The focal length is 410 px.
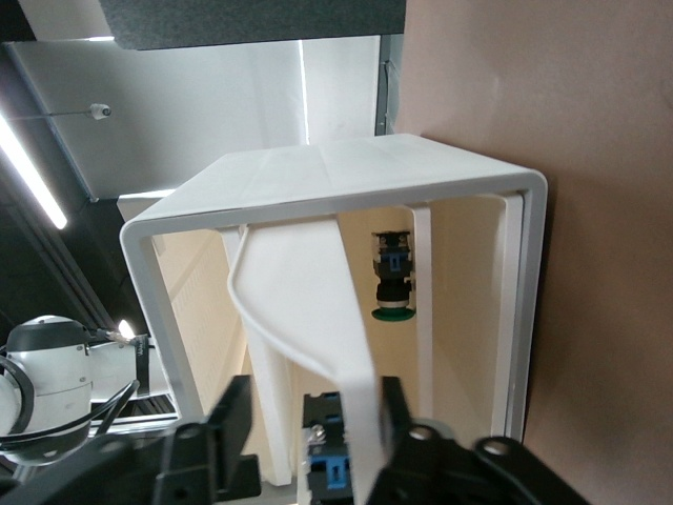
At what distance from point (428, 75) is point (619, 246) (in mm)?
385

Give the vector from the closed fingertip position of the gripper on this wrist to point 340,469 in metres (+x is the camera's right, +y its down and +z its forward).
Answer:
(0.011, 0.060, 0.069)

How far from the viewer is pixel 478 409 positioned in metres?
0.395

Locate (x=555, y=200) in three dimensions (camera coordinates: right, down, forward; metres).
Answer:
(0.152, -0.040, 0.285)

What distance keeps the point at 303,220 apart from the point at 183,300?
0.431ft

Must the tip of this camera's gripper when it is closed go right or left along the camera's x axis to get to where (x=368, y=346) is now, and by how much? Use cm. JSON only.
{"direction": "right", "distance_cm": 2.1}

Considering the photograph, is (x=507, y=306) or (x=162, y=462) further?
(x=507, y=306)

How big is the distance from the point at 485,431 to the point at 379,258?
19.7 cm

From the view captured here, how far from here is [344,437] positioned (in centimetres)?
24.2

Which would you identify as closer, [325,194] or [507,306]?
[325,194]

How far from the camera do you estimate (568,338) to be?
28.5 cm

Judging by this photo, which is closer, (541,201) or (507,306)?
(541,201)

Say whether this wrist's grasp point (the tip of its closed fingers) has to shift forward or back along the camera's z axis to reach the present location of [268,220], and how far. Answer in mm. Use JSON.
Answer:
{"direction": "forward", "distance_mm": 106}

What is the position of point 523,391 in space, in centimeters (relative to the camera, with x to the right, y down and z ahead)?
(15.6, 11.5, 34.6)

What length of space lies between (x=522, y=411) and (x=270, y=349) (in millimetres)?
225

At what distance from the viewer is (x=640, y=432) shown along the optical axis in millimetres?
227

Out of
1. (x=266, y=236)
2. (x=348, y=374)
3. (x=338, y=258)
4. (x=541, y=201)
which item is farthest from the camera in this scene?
(x=541, y=201)

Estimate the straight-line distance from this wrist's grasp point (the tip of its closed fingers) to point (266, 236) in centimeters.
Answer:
12.8

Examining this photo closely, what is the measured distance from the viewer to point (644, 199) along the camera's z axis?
21.0 cm

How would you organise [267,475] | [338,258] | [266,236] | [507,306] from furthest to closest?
[267,475]
[507,306]
[266,236]
[338,258]

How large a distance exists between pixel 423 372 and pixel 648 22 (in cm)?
26.5

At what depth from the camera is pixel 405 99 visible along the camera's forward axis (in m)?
0.657

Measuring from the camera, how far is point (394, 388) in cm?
14.7

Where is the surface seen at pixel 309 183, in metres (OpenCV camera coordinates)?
(-0.023, -0.056, 0.311)

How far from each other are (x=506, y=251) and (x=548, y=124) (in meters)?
0.094

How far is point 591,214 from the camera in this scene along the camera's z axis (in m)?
0.250

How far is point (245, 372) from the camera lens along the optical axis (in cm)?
50.8
